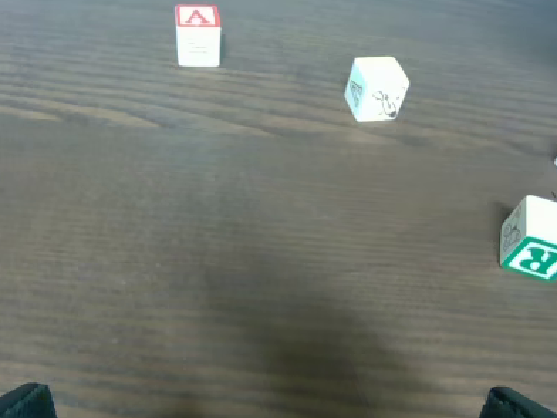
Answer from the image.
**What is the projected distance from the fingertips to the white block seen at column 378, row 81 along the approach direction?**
Roughly 242 mm.

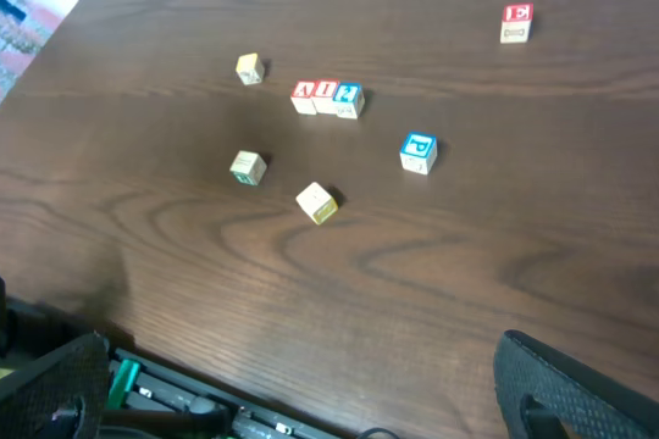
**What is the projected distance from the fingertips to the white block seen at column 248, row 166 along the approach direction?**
Roughly 401 mm.

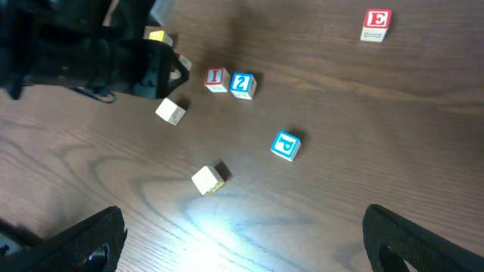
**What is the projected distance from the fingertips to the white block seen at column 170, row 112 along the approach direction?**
Roughly 301 mm.

